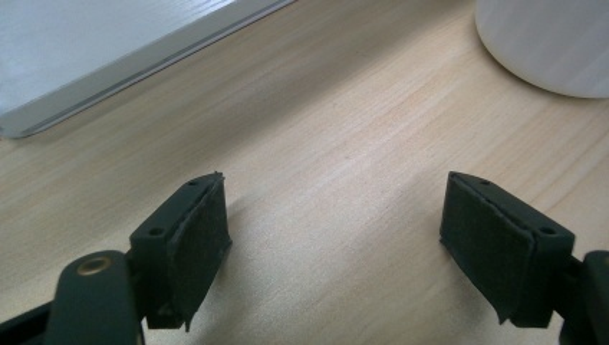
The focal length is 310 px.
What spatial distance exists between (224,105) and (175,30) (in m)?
0.040

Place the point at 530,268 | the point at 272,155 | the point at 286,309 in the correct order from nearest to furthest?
the point at 530,268 → the point at 286,309 → the point at 272,155

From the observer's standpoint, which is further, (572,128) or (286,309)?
(572,128)

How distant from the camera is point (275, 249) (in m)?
0.103

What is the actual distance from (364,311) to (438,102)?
8.8 centimetres

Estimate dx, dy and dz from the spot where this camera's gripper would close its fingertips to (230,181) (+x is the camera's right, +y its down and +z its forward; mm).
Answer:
(-37, -4, 0)

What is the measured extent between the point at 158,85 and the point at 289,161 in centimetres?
6.7

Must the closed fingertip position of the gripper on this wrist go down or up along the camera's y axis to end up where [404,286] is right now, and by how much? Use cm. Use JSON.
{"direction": "down", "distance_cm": 2.9}

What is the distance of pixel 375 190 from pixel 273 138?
43 millimetres

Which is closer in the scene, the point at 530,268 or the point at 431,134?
the point at 530,268

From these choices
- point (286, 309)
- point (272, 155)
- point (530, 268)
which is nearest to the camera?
point (530, 268)

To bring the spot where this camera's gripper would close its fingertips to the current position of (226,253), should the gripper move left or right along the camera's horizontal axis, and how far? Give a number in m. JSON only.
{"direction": "left", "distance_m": 0.035}

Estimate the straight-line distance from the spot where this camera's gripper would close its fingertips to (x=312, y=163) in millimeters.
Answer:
13

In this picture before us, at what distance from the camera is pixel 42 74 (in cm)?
12.5

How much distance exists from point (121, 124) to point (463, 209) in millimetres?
126

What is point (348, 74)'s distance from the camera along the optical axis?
136 millimetres

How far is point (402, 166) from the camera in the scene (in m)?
0.117

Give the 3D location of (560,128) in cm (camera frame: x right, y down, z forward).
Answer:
(10.3, -1.8, 12.4)

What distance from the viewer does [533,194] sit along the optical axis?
0.366 ft

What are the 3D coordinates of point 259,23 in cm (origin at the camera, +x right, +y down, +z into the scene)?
(-2.2, -7.1, 14.9)

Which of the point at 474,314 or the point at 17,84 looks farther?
the point at 17,84

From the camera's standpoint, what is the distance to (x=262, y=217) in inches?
4.24

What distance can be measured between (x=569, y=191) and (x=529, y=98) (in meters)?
0.043

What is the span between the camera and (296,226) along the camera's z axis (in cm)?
10.7

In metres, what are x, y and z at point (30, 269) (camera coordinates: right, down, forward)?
(-0.088, 0.031, 0.099)

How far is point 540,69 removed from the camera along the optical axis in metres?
0.127

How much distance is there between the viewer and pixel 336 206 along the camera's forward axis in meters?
0.110
